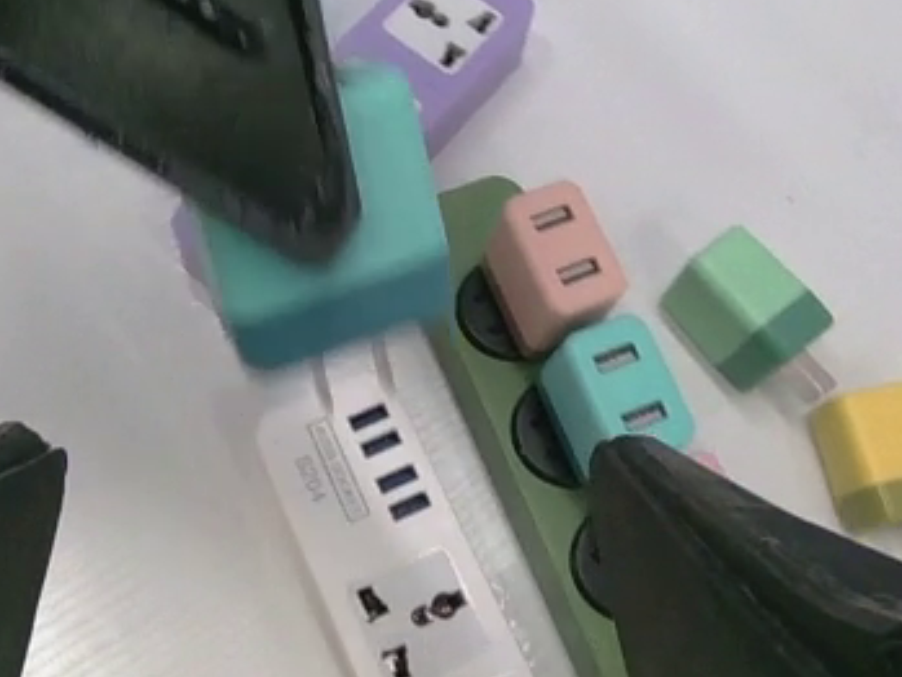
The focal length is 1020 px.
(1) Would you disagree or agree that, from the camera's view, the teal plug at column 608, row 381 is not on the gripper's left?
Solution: agree
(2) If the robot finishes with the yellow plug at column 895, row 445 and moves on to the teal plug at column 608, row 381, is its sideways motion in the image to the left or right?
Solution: left
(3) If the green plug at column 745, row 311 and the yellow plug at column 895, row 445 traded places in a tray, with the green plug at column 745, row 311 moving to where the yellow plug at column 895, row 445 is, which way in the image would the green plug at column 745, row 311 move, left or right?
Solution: right
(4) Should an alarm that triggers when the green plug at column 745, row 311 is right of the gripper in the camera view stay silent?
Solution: no
